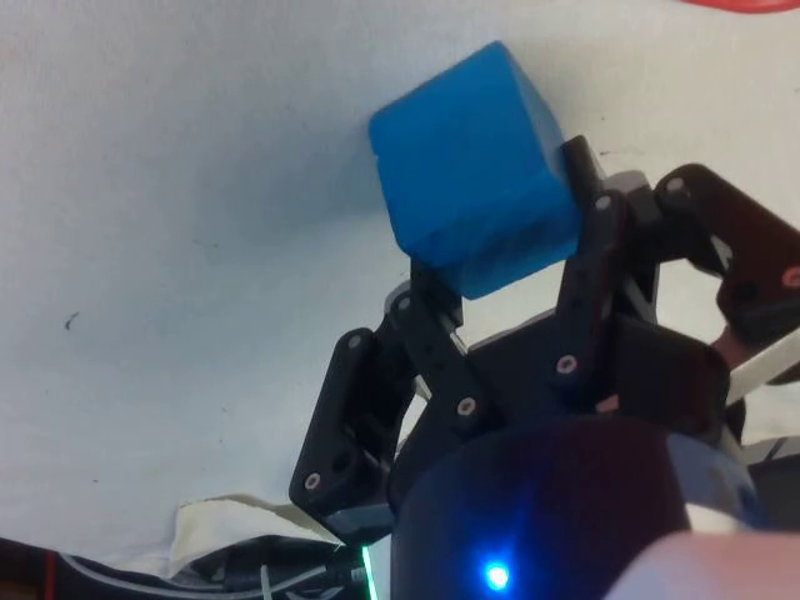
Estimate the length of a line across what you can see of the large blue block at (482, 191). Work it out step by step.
Actual span ≈ 6.5 cm
Opposite edges: (430, 80), (522, 278)
Span in the image = √((522 - 430)² + (278 - 80)²) = 218 px
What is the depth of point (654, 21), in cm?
22.6
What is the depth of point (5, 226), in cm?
26.3
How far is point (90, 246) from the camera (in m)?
0.28
